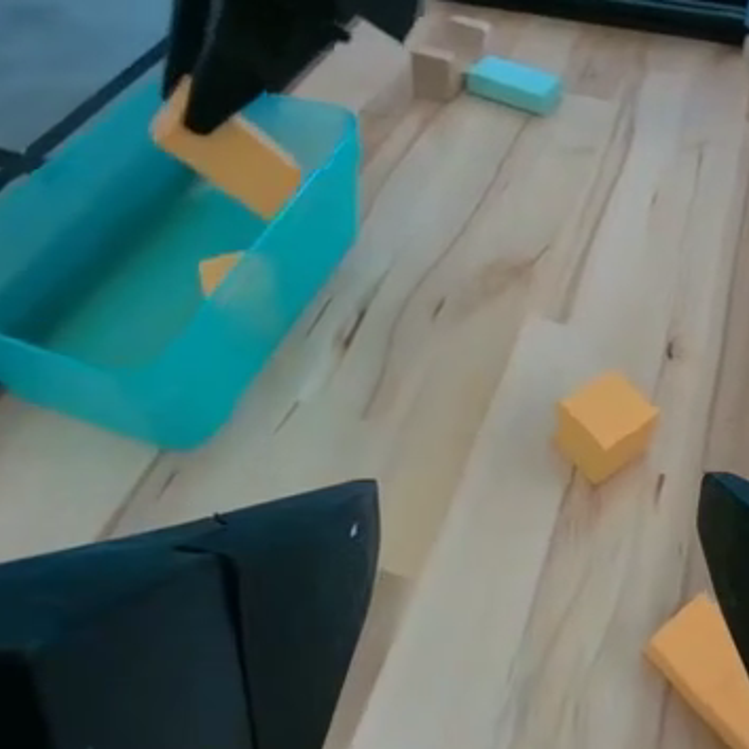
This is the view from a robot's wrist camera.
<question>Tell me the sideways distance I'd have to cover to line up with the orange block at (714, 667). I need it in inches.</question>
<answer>right by 2.8</answer>
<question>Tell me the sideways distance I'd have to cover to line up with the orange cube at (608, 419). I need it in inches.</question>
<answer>right by 1.7</answer>
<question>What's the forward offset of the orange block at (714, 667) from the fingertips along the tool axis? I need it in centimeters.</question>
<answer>9.2</answer>
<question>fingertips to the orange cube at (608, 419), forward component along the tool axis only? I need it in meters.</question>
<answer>0.162</answer>
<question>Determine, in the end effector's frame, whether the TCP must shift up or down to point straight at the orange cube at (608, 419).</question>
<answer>down</answer>
